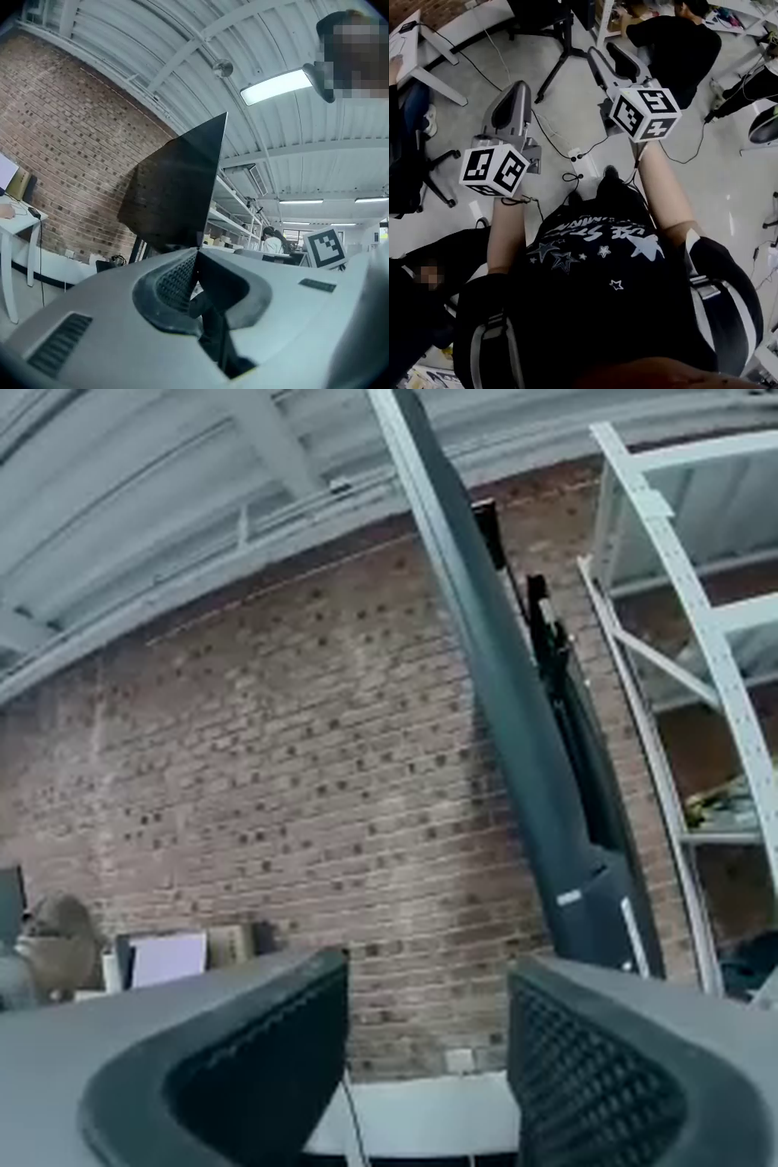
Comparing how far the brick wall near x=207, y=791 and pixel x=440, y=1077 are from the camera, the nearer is pixel x=440, y=1077.
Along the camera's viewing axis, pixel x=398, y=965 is 1.40 m out.
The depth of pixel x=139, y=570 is 2.11 m.
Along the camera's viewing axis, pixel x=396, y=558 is 1.59 m out.
